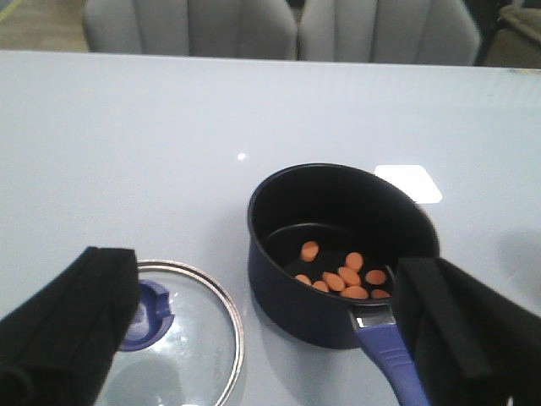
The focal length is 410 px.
Camera distance of the lid at pixel [190, 337]? Answer in cm. Just the number. Answer: 36.4
Camera distance of point [62, 373]? Answer in cm. Just the number. Answer: 6.9
Camera distance of point [351, 318]? Answer in cm. Just the number. Answer: 31.2
Camera distance of the ham at pixel [342, 276]? Answer in cm. Just the number. Answer: 41.7
Camera distance of point [243, 54]? Answer in cm. Just the number. Answer: 106.8
Camera distance of point [311, 237]? Answer in cm. Just the number. Answer: 46.0
